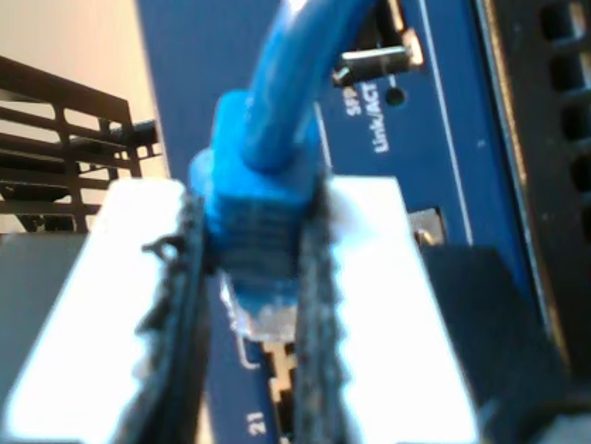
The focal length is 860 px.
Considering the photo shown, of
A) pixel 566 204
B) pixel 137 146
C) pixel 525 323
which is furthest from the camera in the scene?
pixel 137 146

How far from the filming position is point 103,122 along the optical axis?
0.515 metres

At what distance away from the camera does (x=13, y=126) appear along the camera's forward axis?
1.321ft

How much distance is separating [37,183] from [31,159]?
0.039ft

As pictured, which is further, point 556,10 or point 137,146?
point 137,146

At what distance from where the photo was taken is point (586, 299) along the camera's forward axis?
95 millimetres

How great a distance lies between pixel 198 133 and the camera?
11.5cm

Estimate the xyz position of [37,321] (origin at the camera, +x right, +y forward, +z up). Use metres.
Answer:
(-0.022, 0.074, -0.009)

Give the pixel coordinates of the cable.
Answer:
(301, 41)

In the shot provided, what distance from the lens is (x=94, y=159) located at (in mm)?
487

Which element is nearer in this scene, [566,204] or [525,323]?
[525,323]

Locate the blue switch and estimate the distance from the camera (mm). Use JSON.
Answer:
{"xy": [211, 13], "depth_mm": 115}

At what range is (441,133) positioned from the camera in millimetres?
109

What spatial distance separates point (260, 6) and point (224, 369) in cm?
4.8

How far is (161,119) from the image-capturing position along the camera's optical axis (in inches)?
4.56

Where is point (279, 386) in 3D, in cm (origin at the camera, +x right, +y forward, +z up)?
(-0.2, 11.3, -2.2)

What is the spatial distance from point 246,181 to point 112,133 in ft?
1.479

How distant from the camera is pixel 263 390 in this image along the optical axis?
0.114 m
